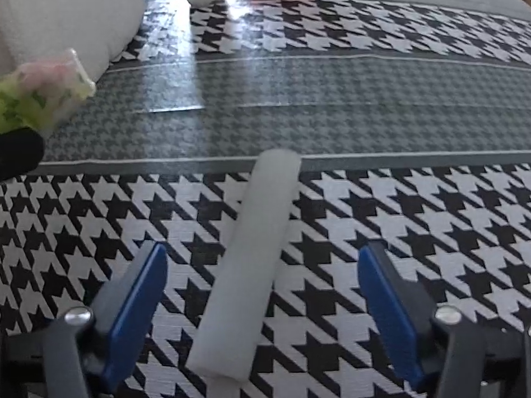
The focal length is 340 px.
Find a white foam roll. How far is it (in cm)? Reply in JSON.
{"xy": [249, 269], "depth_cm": 13.1}
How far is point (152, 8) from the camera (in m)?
0.350
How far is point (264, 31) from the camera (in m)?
0.282
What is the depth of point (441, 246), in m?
0.138
